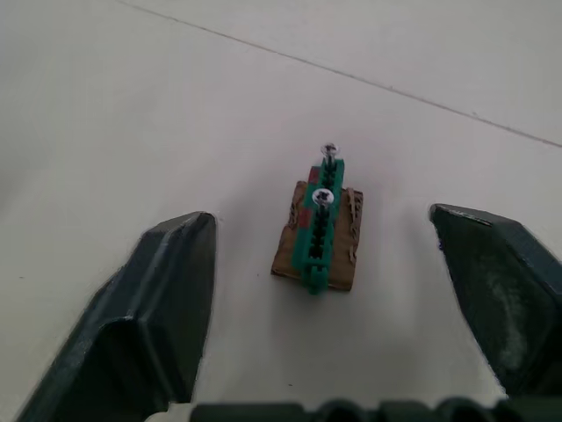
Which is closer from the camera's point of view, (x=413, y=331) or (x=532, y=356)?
(x=532, y=356)

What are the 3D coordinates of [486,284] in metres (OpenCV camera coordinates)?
(0.044, 0.017, 0.073)

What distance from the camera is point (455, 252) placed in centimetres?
8.9

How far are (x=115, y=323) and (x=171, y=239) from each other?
0.020 metres

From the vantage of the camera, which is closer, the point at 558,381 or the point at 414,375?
the point at 558,381

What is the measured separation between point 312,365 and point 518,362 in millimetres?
54

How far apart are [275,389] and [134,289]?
5.7cm

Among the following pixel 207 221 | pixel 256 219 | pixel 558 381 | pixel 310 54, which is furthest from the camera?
pixel 310 54

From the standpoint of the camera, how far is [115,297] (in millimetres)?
59

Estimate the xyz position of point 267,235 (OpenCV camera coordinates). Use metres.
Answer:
(-0.005, 0.010, 0.127)

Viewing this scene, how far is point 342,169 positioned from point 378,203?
0.078ft

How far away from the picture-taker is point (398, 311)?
4.34 inches

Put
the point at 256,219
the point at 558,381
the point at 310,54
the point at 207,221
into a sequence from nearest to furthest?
the point at 558,381 < the point at 207,221 < the point at 256,219 < the point at 310,54

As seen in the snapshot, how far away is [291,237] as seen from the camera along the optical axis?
116 millimetres

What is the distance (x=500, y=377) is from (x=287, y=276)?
62mm

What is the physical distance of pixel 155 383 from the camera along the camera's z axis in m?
0.062

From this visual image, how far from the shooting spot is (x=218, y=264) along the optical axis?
119 millimetres

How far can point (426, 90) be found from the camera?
0.176 m

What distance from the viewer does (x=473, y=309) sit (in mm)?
79

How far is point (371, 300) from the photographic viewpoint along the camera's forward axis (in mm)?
113

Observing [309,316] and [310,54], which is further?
[310,54]

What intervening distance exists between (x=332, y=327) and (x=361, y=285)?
18 mm

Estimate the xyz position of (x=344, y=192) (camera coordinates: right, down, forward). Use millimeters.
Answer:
(22, -5, 121)
